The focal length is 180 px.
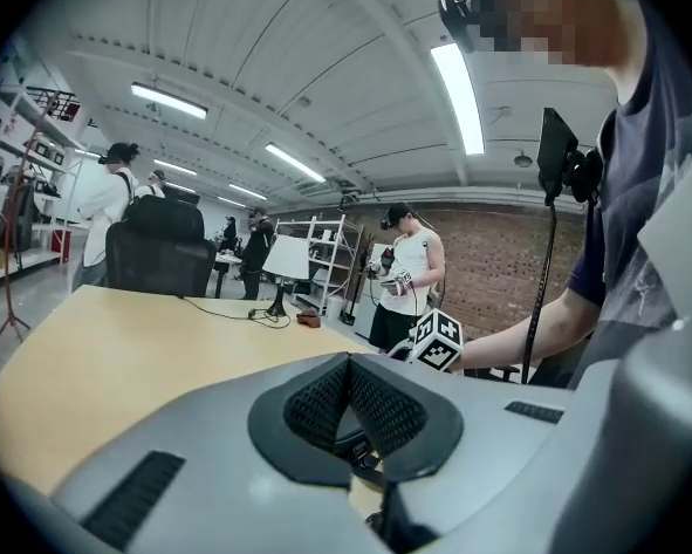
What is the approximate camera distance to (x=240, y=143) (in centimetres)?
259.8

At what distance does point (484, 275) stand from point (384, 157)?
94.39 inches

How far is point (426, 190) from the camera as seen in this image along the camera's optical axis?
2537mm

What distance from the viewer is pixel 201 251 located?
0.720 m

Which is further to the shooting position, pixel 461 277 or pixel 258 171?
pixel 258 171

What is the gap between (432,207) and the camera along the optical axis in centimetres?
281.0

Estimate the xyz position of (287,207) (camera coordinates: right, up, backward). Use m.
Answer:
(-1.787, 2.097, -4.998)

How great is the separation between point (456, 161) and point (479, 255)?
140.4cm

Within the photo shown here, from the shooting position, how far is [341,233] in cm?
337.3

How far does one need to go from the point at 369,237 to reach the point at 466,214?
1874mm

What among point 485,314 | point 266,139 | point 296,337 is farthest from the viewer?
point 266,139

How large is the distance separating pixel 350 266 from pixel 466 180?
260.8 cm

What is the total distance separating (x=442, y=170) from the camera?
2.348 meters

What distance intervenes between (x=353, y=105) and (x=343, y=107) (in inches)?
4.86

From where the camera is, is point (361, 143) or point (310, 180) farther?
point (310, 180)

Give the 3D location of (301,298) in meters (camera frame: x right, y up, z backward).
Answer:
(-0.999, -0.479, -3.893)

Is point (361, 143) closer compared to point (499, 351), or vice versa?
point (499, 351)

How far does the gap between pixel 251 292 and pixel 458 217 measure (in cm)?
356.7

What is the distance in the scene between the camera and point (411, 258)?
0.986m

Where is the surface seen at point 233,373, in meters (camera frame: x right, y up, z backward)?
(-0.256, -0.222, -0.339)

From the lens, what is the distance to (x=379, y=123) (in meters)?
1.772

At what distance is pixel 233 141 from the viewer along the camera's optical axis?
251.6cm

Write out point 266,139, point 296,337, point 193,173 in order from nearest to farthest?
point 296,337
point 266,139
point 193,173
